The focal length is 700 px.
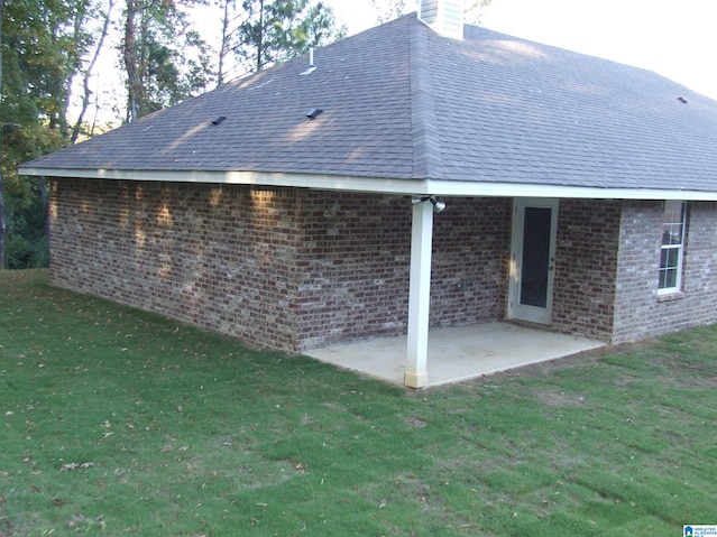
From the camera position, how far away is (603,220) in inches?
406

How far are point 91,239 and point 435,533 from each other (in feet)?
34.8

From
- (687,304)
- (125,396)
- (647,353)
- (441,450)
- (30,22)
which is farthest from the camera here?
(30,22)

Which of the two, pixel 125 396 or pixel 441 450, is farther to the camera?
pixel 125 396

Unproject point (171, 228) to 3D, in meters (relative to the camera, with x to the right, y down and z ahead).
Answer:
(-3.03, -0.65, 11.36)

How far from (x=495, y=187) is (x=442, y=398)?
2.33 meters

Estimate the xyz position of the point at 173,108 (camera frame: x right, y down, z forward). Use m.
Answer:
(-3.68, -3.19, 13.94)

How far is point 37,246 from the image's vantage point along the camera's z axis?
25.2 meters

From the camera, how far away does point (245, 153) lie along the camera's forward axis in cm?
954

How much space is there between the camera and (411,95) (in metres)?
9.03

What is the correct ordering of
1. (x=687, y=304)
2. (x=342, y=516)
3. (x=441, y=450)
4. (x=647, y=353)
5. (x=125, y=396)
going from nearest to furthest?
1. (x=342, y=516)
2. (x=441, y=450)
3. (x=125, y=396)
4. (x=647, y=353)
5. (x=687, y=304)

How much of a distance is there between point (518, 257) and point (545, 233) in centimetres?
66

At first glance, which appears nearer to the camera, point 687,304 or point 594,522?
point 594,522

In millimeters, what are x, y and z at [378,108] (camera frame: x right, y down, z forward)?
(259, -2062, 9017)

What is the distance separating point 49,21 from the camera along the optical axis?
20.2 m

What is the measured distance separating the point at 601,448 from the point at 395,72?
6.15m

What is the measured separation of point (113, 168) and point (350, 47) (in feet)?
15.2

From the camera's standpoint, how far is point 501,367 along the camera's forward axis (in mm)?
8750

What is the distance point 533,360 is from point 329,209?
3.34 meters

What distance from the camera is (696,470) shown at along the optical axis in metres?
5.87

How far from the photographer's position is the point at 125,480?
5337 millimetres

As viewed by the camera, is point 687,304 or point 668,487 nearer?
point 668,487

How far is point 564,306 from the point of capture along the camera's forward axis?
10.9 metres
